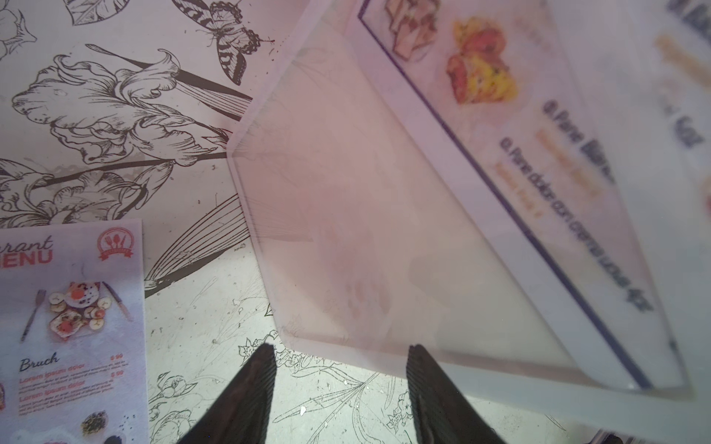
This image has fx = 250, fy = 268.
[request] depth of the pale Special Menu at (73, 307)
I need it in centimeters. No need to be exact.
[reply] 16 centimeters
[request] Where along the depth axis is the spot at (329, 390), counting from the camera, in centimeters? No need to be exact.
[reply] 22 centimeters
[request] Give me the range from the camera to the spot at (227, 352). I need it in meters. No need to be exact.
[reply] 0.19 meters
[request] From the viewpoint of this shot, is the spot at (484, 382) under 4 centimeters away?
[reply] no
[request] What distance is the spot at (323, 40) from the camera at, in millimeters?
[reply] 117 millimeters
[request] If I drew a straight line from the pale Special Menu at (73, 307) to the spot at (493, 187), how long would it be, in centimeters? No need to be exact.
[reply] 25 centimeters
